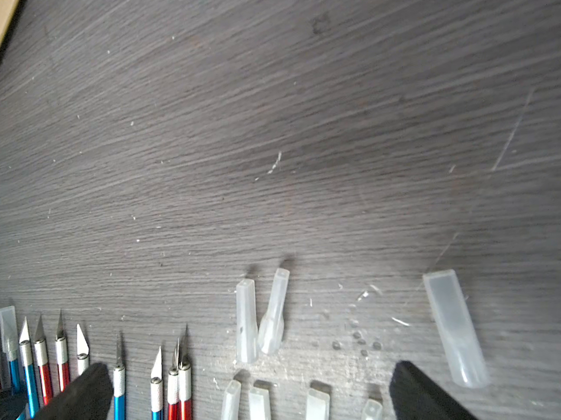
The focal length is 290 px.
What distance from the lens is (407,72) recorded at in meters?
0.124

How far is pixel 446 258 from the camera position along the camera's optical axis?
0.416ft

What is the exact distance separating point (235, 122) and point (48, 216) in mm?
196

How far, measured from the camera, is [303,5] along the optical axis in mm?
135

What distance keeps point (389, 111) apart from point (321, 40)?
4.3cm

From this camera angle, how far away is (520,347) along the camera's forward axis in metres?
0.121

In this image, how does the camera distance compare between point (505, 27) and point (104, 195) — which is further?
point (104, 195)

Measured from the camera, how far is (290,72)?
5.55 inches

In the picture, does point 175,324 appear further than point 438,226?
Yes

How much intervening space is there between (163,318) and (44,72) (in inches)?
7.80

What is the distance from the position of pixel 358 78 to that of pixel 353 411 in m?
0.149

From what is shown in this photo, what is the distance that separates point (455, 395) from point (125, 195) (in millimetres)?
211

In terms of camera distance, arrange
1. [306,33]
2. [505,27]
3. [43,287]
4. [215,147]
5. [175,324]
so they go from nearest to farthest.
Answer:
1. [505,27]
2. [306,33]
3. [215,147]
4. [175,324]
5. [43,287]

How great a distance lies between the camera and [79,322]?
0.771ft

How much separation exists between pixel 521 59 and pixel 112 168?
0.728 feet

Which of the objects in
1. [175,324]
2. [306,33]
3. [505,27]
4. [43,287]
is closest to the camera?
[505,27]

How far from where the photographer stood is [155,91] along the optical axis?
0.566 ft

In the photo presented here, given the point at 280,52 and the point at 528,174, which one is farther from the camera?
the point at 280,52

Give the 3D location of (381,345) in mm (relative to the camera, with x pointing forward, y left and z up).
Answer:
(141, -46, -59)

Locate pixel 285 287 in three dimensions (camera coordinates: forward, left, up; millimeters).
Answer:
(152, -2, -38)

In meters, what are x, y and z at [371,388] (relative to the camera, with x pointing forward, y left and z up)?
(0.145, -0.043, -0.081)

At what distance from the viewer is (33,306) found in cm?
26.2

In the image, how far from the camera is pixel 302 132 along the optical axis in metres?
0.143
